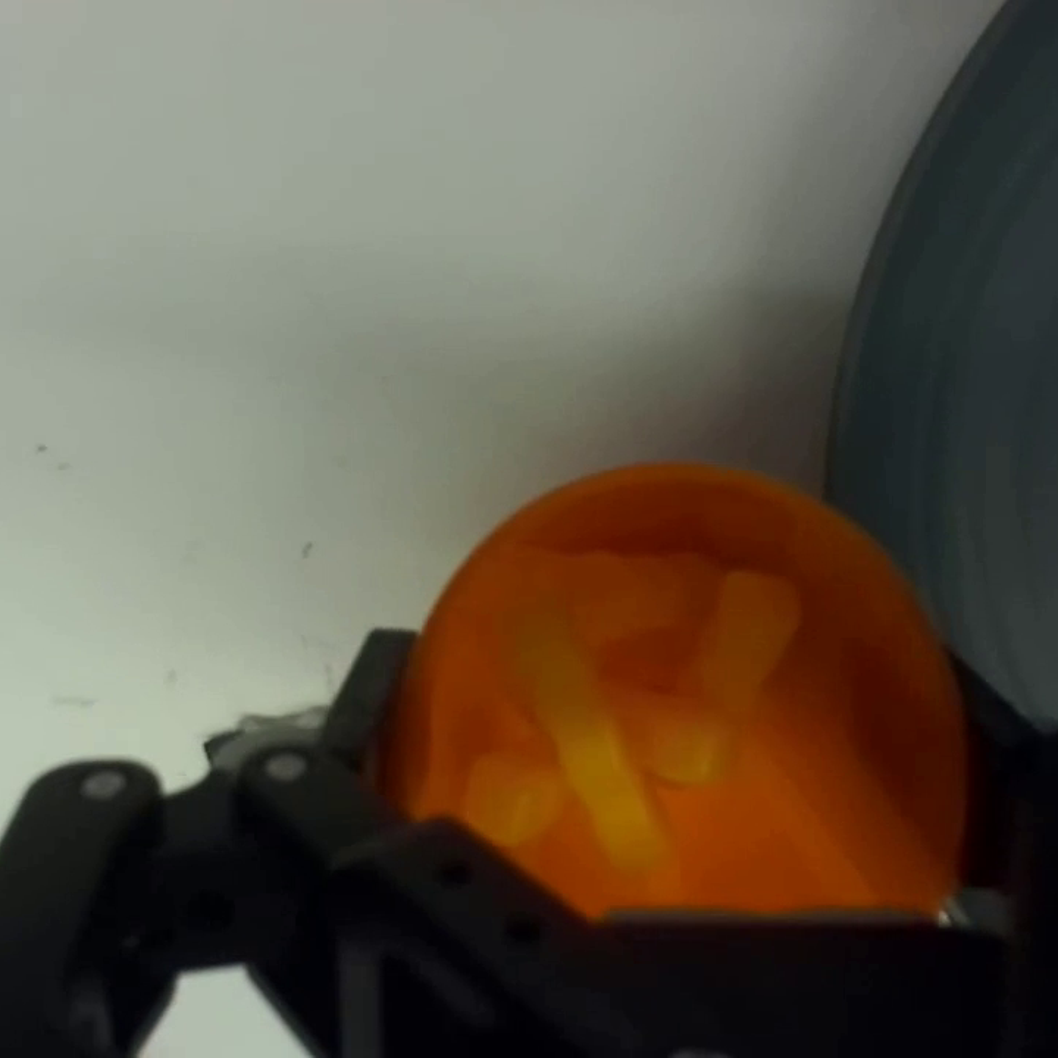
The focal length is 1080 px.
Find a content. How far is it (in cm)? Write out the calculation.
Pixel: (597, 764)
Opposite edges: (593, 834), (677, 557)
Apparent size = √((677 − 593)² + (834 − 557)²) = 289 px
Actual size ≈ 3.9 cm
Depth = focal length × actual size / apparent size = 1080 × 3.9 / 289 = 14.6 cm
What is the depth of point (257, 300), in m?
0.214
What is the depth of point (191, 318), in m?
0.216
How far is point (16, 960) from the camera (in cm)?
8.9
